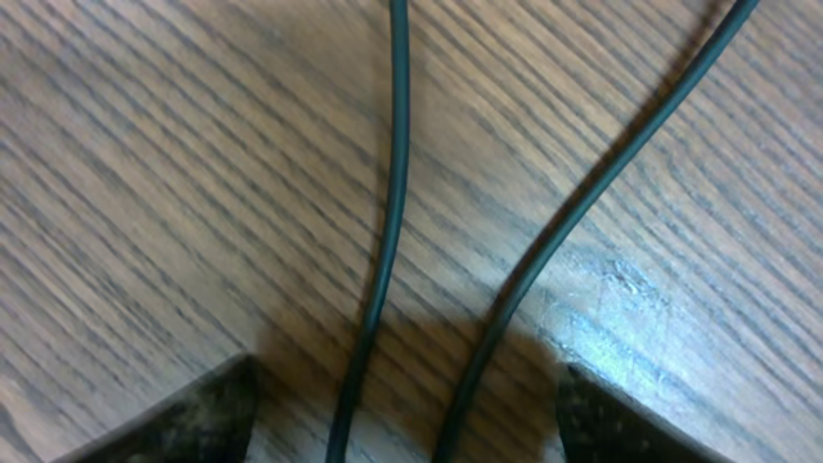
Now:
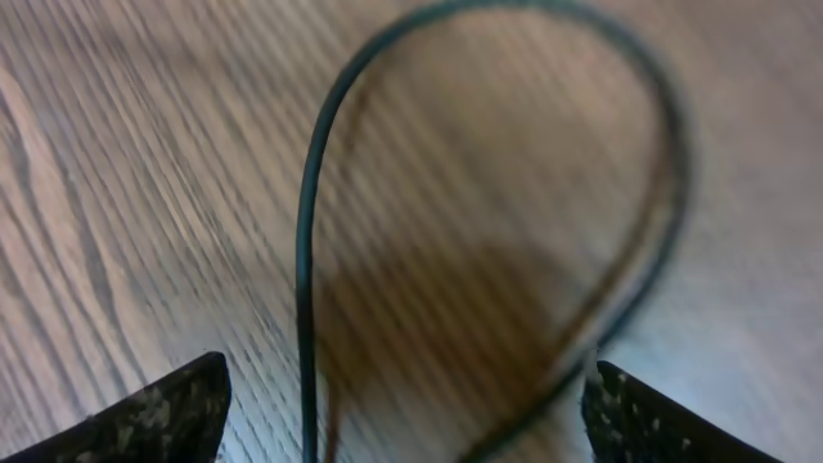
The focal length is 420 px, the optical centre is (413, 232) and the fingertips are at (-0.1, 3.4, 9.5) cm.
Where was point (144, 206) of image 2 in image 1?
[19, 298]
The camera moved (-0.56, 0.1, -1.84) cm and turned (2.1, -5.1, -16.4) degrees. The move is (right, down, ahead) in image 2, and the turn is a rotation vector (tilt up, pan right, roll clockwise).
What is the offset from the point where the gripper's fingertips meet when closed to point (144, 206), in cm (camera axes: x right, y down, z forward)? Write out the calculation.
Same point in image 1: (19, 298)
Lens distortion: small
With the camera's turn undone = (19, 298) rotated by (-2.1, 5.1, 16.4) degrees = (79, 207)
Disparity in x = 79 - 144 = -65 px
Pixels from centre = 79 - 413 = -334 px
Depth = (focal length * move right - pixels from centre * move ahead) / disparity = (420 * (-0.56) - (-334) * (-1.84)) / (-65) = (-235.2 - 614.56) / (-65) = -849.76 / (-65) = 13.1 cm
Right of the camera = (x - centre x) * depth / focal length = (144 - 413) * 13.1 / 420 = -8.4 cm
Down from the camera = (y - centre y) * depth / focal length = (206 - 232) * 13.1 / 420 = -0.8 cm
From the fingertips = (right, down, depth) - fingertips = (-8.4, -0.8, 13.1) - (-0.1, 3.4, 9.5) = (-8.3, -4.2, 3.6) cm
Would closing now pinch that exact spot? no
